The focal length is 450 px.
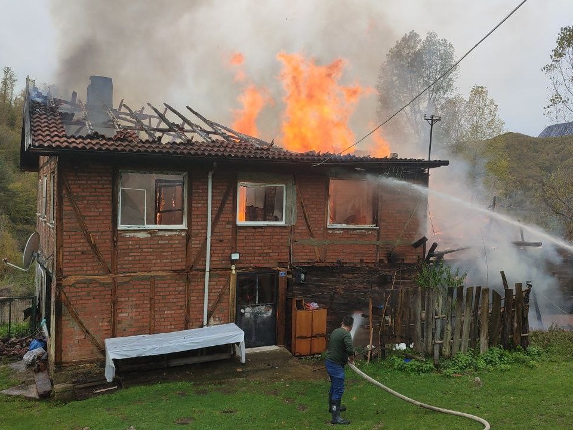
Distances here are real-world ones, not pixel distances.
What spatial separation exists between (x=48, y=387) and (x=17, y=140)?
48.0 metres

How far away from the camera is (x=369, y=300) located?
12.0 meters

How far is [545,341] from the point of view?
38.1 ft

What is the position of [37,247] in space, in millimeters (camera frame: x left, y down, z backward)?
(7689, 1006, -14223)

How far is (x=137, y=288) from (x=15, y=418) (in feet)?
12.1

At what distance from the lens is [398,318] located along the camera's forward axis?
439 inches

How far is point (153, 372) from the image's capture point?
36.8 ft

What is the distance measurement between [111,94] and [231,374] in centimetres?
1144

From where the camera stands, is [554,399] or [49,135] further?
[49,135]

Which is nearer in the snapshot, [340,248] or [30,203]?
[340,248]

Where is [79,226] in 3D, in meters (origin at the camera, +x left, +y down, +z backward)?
(4.96, 0.26, -10.98)

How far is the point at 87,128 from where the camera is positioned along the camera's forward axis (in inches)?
507

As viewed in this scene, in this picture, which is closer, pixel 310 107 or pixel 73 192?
pixel 73 192

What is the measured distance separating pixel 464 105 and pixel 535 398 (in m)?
35.9

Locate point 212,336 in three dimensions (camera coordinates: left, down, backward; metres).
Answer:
(1.82, 3.01, -11.28)

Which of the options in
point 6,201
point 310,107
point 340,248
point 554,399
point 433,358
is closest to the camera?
point 554,399

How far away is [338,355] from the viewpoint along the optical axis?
7889 millimetres

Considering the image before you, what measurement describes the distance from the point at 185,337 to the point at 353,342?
481 centimetres

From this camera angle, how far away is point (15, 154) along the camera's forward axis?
47.8m

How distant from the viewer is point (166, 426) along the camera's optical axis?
802cm

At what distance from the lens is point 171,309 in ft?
39.3

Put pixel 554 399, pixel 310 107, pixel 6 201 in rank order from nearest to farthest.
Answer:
pixel 554 399 → pixel 310 107 → pixel 6 201

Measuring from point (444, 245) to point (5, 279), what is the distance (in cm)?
3134
